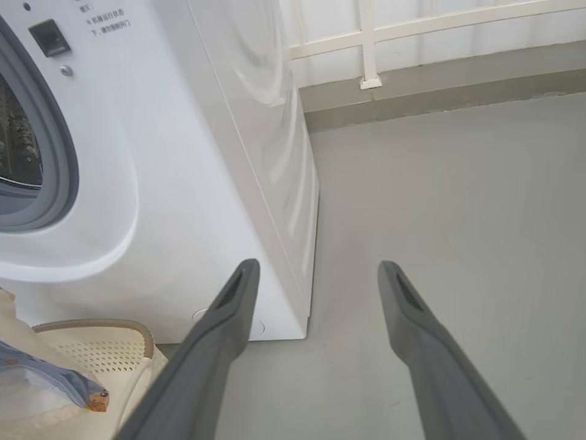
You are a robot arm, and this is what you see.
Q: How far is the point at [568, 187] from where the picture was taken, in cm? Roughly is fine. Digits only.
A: 53
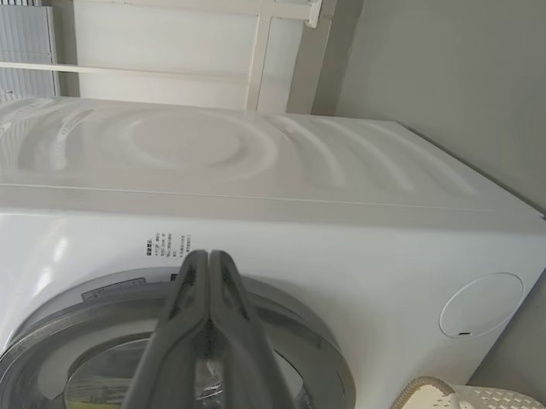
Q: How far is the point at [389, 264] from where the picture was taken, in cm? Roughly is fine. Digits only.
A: 43
